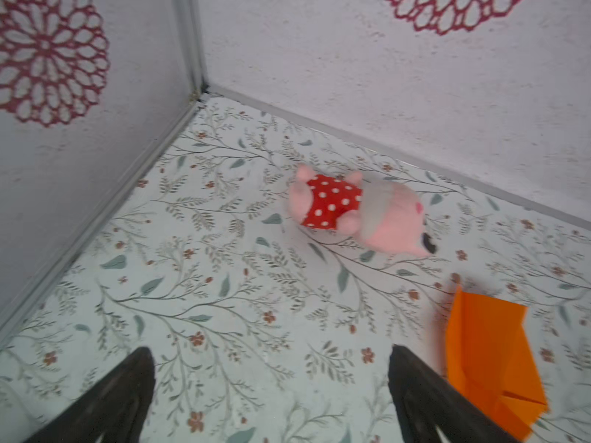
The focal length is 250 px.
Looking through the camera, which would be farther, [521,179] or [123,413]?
[521,179]

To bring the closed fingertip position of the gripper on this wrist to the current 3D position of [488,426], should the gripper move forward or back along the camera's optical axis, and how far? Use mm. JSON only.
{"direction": "back", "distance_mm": 31}

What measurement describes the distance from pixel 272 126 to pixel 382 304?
34.5 centimetres

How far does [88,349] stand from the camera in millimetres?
266

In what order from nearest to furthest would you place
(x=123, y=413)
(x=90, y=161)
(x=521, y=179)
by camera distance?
(x=123, y=413)
(x=90, y=161)
(x=521, y=179)

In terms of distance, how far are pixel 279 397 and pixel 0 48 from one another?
0.45 m

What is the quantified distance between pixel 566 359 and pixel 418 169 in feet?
1.01

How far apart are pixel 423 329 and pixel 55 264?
0.50 m

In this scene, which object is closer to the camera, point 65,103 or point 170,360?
point 170,360

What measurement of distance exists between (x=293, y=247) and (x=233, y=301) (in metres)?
0.11

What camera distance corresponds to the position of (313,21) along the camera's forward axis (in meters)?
0.39

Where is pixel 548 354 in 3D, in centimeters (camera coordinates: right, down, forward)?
(32.3, 15.9, 35.2)

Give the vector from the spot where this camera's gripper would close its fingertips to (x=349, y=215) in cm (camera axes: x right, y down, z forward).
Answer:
(7.3, -5.8, 21.6)

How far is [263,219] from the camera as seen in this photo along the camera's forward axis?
0.38 metres

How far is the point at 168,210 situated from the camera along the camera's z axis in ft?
1.18

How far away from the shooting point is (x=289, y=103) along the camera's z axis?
1.690 ft

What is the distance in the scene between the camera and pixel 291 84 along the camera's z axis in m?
0.48

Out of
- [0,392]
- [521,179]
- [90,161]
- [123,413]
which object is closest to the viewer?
[123,413]

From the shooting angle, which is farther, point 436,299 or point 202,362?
point 436,299

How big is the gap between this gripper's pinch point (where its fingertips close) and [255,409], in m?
0.23

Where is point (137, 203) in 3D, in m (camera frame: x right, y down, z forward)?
(-0.241, -0.026, 0.358)

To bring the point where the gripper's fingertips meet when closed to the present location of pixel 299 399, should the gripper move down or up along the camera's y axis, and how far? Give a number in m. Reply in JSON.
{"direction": "down", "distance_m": 0.137}

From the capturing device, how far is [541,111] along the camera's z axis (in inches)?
15.82

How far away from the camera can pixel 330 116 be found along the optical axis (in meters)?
0.51

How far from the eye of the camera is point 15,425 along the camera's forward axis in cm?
22.6

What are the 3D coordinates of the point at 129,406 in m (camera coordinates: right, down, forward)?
(-0.053, 0.056, 0.075)

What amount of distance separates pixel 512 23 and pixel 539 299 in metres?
0.35
